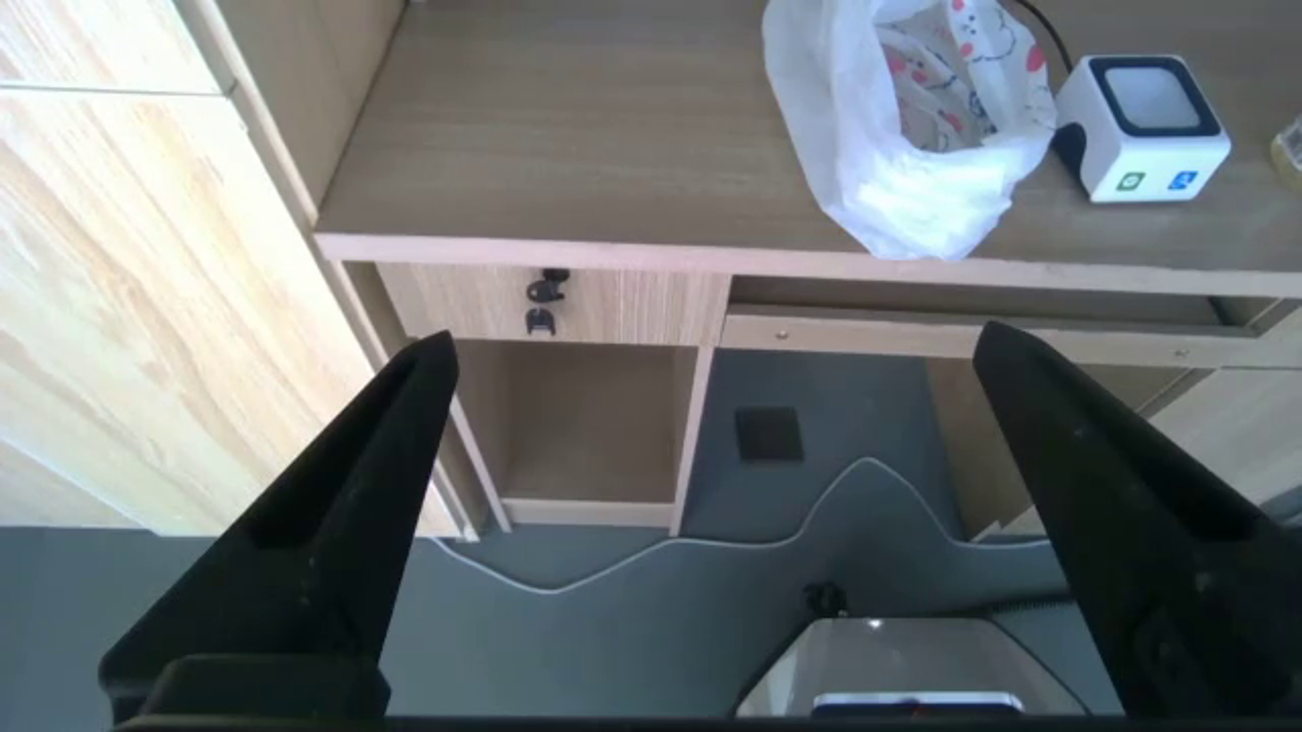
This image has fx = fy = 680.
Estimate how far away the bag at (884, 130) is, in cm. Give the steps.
Physical span ≈ 17.3 cm
Edges: (790, 130), (1052, 130)
Span in pixels = 1052 − 790 = 262 px
Distance = focal length × physical span / span in pixels = 680 × 17.3 / 262 = 44.9 cm
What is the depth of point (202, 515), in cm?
86.7
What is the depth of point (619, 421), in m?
1.013
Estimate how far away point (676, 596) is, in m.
0.977
